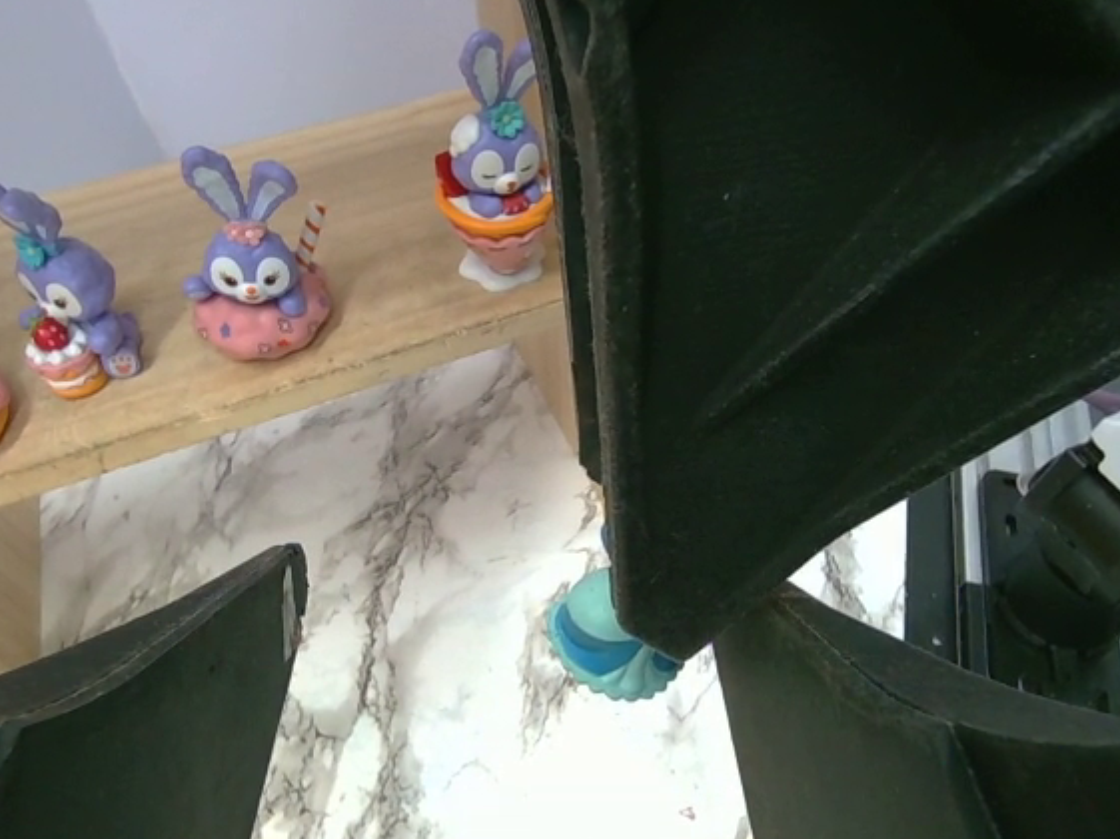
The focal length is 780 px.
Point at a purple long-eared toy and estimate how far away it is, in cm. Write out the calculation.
Position in the image: (498, 152)
Edges: (496, 34), (496, 216)
Size in pixels = 216 - 34 = 182 px
Real size ≈ 6.6 cm
Distance = focal length · real size / size in pixels = 780 · 6.6 / 182 = 28.3 cm
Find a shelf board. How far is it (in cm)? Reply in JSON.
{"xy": [408, 316], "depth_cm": 34.5}
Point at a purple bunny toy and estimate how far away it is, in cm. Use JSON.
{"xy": [66, 276], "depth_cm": 29.7}
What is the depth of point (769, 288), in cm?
7.9
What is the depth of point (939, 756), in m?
0.064
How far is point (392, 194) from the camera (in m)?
0.401
